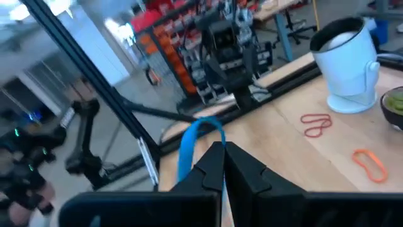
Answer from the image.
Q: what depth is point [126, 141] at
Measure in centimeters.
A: roughly 305.4cm
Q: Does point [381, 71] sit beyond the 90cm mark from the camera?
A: no
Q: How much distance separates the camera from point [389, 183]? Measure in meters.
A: roughly 0.332m
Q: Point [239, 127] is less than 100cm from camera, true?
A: yes
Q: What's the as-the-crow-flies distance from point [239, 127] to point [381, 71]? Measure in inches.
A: roughly 16.0in
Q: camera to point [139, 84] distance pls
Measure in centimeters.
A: roughly 515.8cm
